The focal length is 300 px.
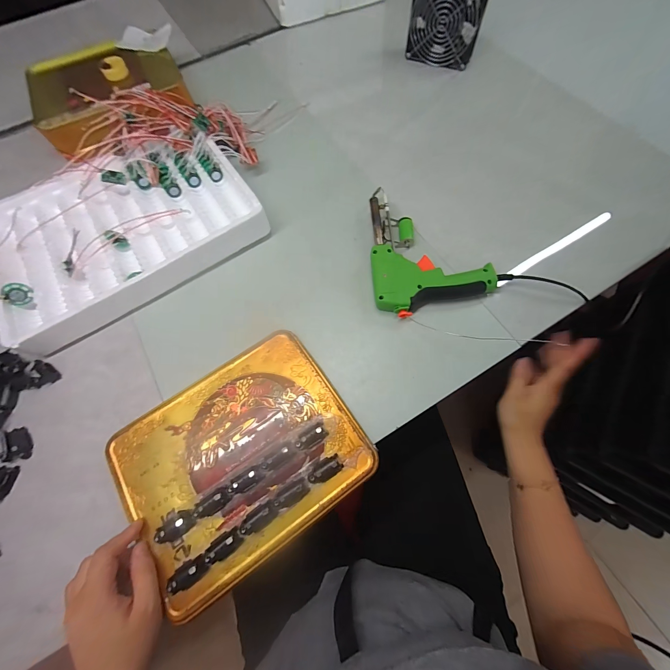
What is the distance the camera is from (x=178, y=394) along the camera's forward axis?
34.2 centimetres

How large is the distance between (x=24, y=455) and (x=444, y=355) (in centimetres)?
49.6

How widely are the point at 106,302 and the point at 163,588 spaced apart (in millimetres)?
309

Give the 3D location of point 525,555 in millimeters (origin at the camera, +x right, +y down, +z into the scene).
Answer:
(220, 255, 342)

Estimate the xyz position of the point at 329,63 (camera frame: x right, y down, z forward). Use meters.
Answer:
(-0.010, -0.548, 0.597)

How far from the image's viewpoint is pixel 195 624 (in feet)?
2.24

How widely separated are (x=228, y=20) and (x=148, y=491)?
5.750ft

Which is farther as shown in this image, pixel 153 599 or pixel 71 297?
pixel 71 297

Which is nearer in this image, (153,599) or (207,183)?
(153,599)

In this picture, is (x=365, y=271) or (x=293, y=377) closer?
(x=293, y=377)

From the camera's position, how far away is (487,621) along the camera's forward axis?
0.34m

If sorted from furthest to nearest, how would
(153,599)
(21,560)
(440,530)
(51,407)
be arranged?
1. (440,530)
2. (51,407)
3. (21,560)
4. (153,599)

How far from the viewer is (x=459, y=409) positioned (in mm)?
1021

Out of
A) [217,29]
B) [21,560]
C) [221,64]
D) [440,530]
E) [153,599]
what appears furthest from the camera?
[217,29]

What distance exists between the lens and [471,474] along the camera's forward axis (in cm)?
99.9

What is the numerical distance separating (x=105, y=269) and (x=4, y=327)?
12.5cm

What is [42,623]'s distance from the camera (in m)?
0.28

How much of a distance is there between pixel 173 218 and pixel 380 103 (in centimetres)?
42.4

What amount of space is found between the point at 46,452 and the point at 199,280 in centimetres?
26.0

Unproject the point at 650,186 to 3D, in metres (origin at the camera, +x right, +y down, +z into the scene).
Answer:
(0.389, -0.182, 0.365)

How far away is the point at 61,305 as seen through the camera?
36.9cm

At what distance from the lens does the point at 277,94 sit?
555mm

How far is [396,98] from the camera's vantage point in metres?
0.54
